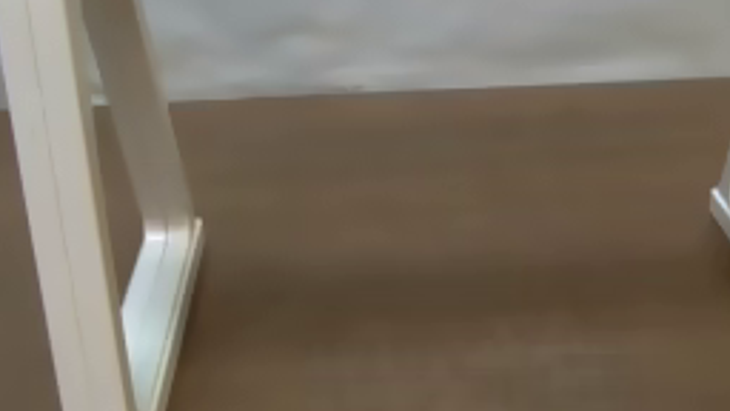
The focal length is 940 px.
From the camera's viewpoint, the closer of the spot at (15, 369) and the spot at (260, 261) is the spot at (15, 369).
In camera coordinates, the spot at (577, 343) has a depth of 0.394 m.
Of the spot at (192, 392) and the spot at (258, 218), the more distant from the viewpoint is the spot at (258, 218).
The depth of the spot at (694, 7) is 0.610 m.
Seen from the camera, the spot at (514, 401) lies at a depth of 0.365 m.
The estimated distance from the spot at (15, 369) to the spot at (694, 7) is 0.465 m.
